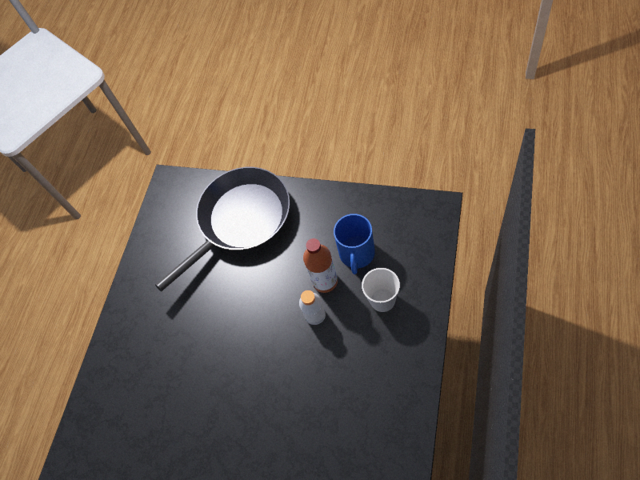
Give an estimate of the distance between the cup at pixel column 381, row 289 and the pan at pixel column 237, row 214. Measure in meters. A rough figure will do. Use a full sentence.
The cup at pixel column 381, row 289 and the pan at pixel column 237, row 214 are 0.4 m apart.
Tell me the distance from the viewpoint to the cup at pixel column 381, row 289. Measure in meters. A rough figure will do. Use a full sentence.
The cup at pixel column 381, row 289 lies at roughly 1.4 m from the camera.
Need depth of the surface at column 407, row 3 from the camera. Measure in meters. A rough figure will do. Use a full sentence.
From the look of it, the surface at column 407, row 3 is 2.7 m from the camera.
